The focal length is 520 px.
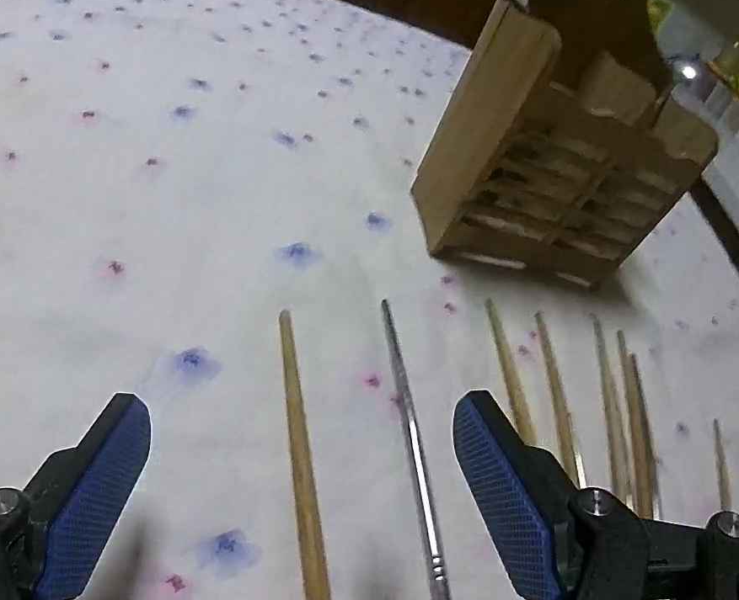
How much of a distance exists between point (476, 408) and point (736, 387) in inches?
14.66

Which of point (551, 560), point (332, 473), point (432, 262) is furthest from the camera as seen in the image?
point (432, 262)

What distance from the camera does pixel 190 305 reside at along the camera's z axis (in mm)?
202

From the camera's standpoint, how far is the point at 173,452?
16.3 centimetres

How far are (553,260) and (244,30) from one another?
0.975 ft

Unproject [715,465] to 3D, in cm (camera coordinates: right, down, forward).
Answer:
(23.6, 11.3, 28.0)

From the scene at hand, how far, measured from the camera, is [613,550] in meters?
0.068

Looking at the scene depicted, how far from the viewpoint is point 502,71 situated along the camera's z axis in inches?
9.13

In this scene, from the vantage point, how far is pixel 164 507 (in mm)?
151

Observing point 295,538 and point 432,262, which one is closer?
point 295,538

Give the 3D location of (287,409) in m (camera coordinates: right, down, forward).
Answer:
(-0.030, 0.042, 0.193)

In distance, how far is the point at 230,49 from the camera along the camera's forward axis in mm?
348

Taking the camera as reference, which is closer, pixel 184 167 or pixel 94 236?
pixel 94 236

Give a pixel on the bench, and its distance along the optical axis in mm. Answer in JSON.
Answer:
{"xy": [2, 182], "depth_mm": 194}

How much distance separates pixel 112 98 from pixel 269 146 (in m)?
0.099

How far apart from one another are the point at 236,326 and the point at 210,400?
0.037 metres

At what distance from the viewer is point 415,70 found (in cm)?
44.9

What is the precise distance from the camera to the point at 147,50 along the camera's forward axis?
0.308 metres
